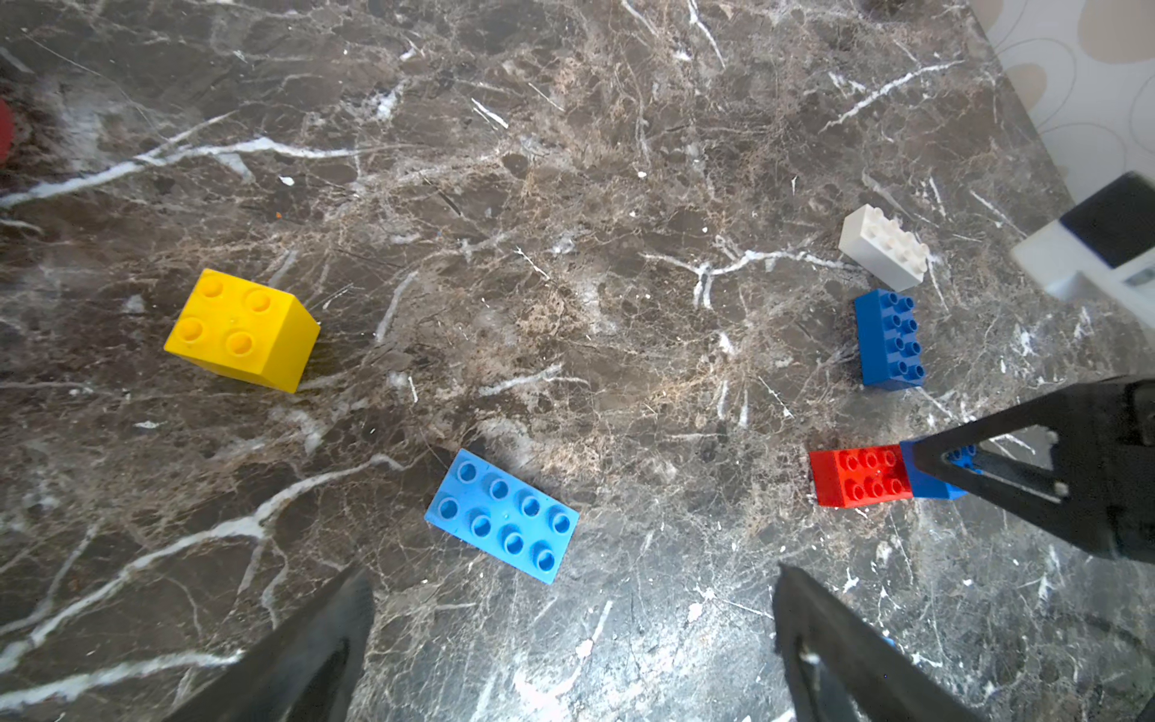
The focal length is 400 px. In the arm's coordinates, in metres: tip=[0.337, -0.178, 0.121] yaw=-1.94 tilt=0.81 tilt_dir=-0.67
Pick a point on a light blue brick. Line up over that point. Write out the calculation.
Light blue brick: pixel (503, 517)
Where the gripper would land: (512, 545)
Gap right in the image ≈ -0.004 m
Gap up in the image ≈ 0.010 m
Image right, in the arm's axes = (cos(yaw), sin(yaw)) = (cos(-1.94), sin(-1.94)) = (-0.361, -0.933)
Image up, in the arm's axes = (-sin(yaw), cos(yaw)) = (0.933, -0.361)
Move = gap right × image right + gap up × image up = -0.004 × (-0.361, -0.933) + 0.010 × (0.933, -0.361) = (0.011, 0.000) m
Goal = tip + move = (0.337, -0.178) + (0.011, 0.000) = (0.348, -0.178) m
Distance to move = √(0.011² + 0.000²) = 0.011 m
Lined up to begin with (within 0.02 m)? 0.011 < 0.02, so yes
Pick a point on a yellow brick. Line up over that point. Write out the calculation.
Yellow brick: pixel (240, 327)
Where the gripper would land: (512, 545)
Gap right in the image ≈ -0.109 m
Gap up in the image ≈ 0.076 m
Image right, in the arm's axes = (cos(yaw), sin(yaw)) = (cos(-1.94), sin(-1.94)) = (-0.361, -0.933)
Image up, in the arm's axes = (-sin(yaw), cos(yaw)) = (0.933, -0.361)
Move = gap right × image right + gap up × image up = -0.109 × (-0.361, -0.933) + 0.076 × (0.933, -0.361) = (0.110, 0.074) m
Goal = tip + move = (0.337, -0.178) + (0.110, 0.074) = (0.447, -0.104) m
Distance to move = √(0.110² + 0.074²) = 0.133 m
Lined up to begin with (within 0.02 m)? 0.133 ≥ 0.02, so no
